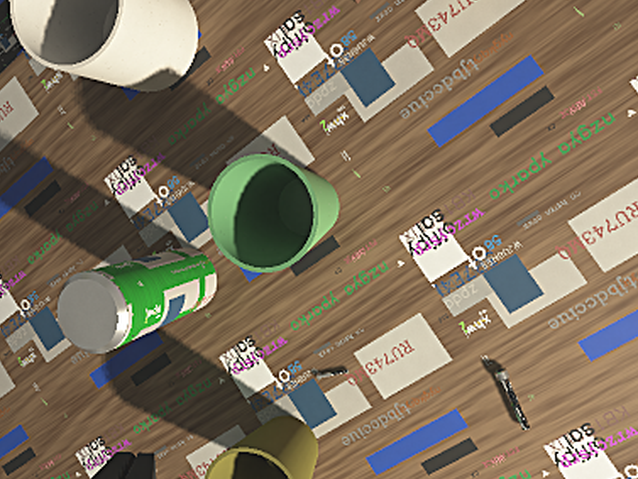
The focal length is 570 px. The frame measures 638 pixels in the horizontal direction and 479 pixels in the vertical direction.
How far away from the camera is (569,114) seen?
1.275 ft

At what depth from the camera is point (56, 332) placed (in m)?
0.522

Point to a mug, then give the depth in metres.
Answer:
(83,9), 0.443 metres

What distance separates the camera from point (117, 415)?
51.4 centimetres

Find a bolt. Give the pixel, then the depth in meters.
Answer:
(511, 396), 0.412 meters

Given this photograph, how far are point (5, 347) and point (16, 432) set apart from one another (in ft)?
0.277

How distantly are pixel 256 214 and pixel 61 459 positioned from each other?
1.072ft

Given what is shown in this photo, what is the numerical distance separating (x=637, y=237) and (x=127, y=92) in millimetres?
407

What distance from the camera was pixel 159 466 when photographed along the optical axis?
1.663ft

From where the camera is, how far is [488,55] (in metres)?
0.398

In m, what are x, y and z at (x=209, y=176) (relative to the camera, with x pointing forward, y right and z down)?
(0.465, -0.091, -0.052)

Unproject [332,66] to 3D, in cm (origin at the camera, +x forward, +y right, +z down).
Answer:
(42.8, 1.0, -13.1)

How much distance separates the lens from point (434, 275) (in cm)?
42.4

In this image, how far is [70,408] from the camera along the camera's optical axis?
52.7cm

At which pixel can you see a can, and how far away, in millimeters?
[132,298], 354 millimeters

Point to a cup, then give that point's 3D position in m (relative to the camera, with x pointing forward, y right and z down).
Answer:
[269,212], at (0.433, -0.038, -0.021)

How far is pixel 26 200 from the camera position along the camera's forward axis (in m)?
0.516
